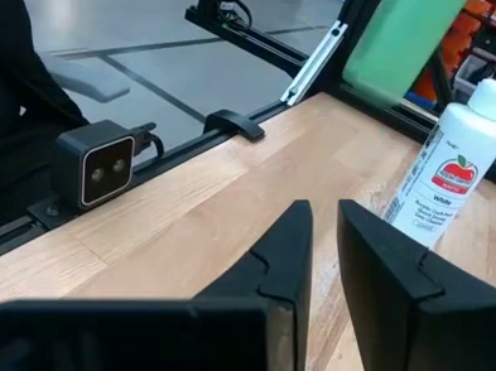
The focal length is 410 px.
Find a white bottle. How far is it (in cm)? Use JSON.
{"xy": [470, 136], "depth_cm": 28.1}
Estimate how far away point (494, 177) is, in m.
0.563
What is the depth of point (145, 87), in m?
2.244
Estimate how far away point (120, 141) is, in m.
0.272
